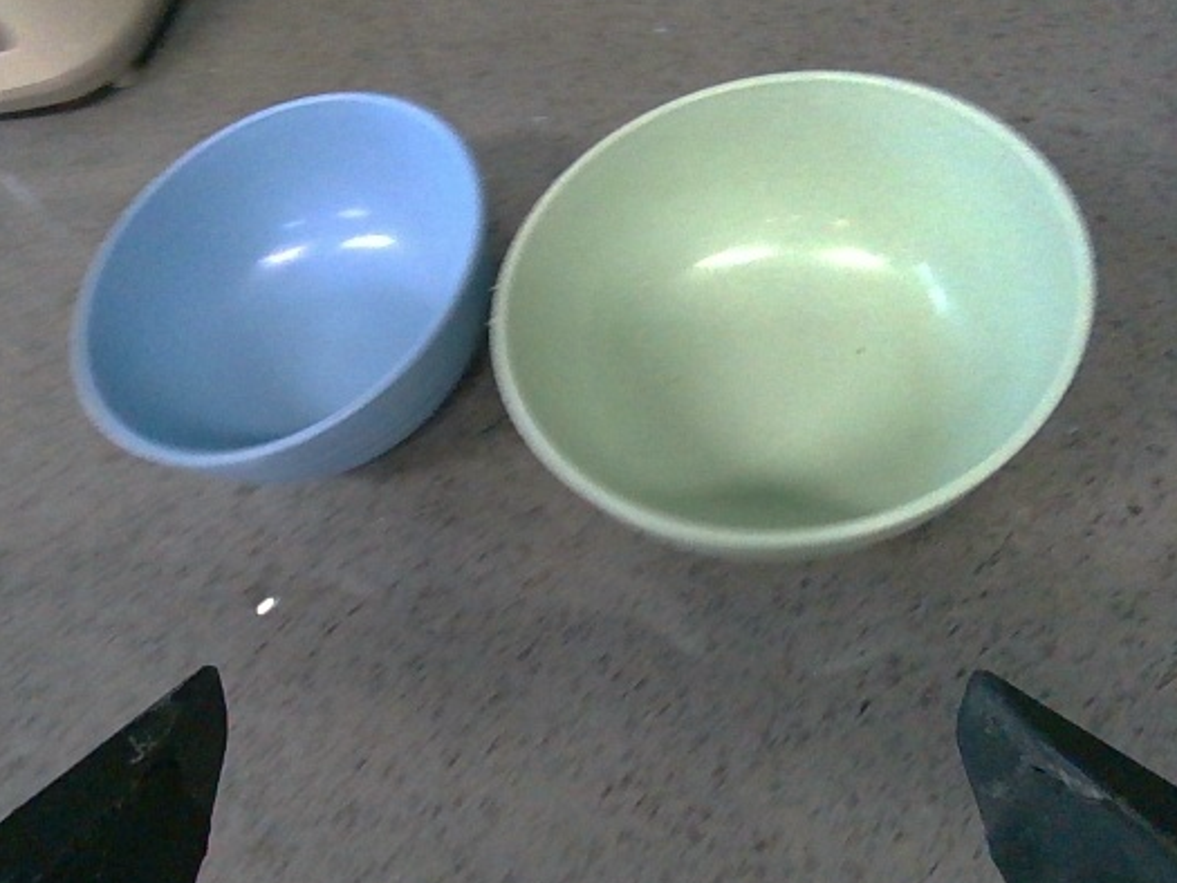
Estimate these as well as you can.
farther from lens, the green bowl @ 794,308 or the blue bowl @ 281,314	The blue bowl.
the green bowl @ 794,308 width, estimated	13.2 centimeters.
